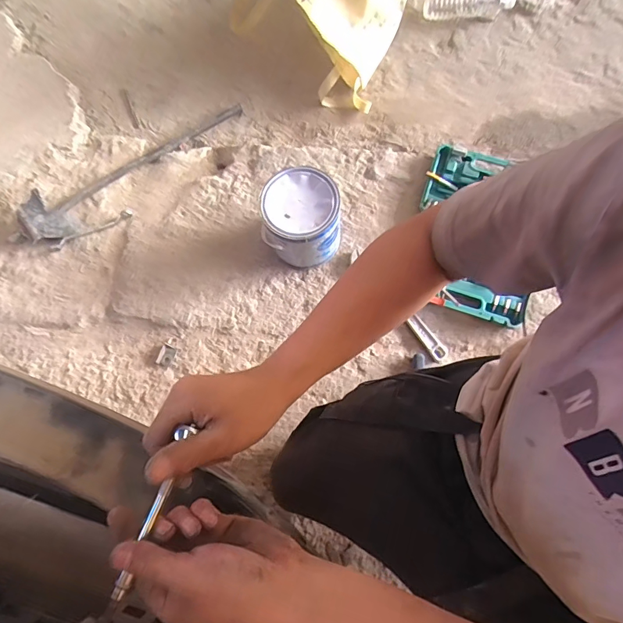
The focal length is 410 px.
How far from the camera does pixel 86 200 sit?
981 mm

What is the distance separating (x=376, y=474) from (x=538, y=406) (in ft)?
0.963

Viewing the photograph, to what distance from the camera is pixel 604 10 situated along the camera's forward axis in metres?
1.066

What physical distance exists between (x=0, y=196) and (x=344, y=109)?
0.864 meters

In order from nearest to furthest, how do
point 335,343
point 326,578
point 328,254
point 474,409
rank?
1. point 326,578
2. point 335,343
3. point 474,409
4. point 328,254

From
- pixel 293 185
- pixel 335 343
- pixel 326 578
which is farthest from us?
pixel 293 185

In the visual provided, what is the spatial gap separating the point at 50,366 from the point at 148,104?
688 mm

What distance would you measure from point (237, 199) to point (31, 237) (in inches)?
18.33

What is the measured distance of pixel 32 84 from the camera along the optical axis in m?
1.026

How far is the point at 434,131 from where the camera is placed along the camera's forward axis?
3.382 ft

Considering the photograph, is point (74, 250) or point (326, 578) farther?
point (74, 250)

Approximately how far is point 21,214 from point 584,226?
1.086 m

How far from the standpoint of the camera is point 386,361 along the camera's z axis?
0.861 m

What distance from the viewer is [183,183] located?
1.001m

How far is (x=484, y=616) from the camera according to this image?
487mm

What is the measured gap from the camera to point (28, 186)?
3.260 ft

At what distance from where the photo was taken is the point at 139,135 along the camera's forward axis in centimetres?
104.3

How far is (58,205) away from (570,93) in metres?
1.290

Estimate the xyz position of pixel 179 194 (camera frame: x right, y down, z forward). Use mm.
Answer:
(-316, -280, 986)

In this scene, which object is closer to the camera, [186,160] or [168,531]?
[168,531]

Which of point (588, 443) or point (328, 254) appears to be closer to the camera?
point (588, 443)

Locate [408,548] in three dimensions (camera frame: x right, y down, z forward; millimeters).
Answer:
(127, 310, 540)

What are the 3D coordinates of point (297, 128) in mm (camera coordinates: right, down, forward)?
(-35, -466, 1054)
